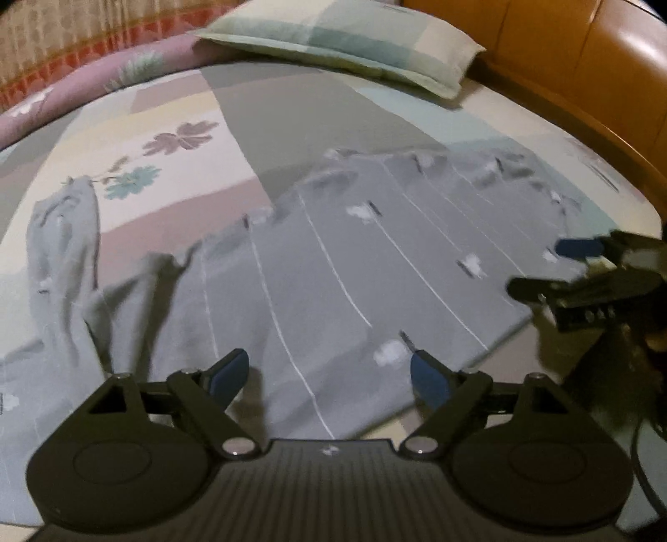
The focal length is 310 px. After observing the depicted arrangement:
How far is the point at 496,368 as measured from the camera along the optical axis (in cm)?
17.6

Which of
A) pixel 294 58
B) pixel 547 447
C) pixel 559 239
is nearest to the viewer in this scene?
pixel 547 447

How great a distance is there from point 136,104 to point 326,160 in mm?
505

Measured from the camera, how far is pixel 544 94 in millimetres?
540

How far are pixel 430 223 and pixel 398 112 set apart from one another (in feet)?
0.92

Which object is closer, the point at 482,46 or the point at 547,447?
the point at 547,447

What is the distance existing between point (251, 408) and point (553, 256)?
0.937 ft

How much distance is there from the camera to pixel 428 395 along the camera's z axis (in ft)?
0.39

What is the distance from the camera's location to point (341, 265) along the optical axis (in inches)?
8.52

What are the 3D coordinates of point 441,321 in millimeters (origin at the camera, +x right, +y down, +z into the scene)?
(72, 25, 193)

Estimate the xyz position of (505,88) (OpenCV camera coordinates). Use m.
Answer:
(0.482, -0.535, 0.635)

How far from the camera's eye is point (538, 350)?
0.18m

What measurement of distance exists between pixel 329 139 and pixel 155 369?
310mm

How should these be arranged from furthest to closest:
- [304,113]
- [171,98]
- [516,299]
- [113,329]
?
1. [171,98]
2. [304,113]
3. [516,299]
4. [113,329]

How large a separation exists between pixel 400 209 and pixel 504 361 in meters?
0.15

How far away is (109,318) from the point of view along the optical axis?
0.17 meters

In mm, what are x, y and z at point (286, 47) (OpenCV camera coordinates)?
(-102, -543, 566)

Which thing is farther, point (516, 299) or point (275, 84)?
point (275, 84)

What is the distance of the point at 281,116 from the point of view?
390 mm

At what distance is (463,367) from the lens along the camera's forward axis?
0.574 feet

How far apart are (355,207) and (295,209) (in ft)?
0.17

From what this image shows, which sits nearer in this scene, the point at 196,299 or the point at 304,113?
the point at 196,299

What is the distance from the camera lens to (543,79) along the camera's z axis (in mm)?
524
